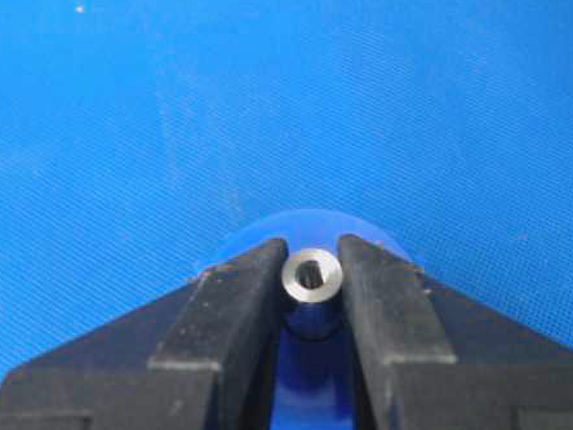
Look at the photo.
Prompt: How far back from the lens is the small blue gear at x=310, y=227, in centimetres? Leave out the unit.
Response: 17.9

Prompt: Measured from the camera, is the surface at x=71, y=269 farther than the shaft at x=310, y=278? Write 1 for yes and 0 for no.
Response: 1

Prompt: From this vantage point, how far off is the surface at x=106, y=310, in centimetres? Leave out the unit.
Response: 21.4

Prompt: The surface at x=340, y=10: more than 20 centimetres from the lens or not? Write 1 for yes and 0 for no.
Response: 1

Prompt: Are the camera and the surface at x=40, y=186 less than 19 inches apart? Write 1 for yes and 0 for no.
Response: 1

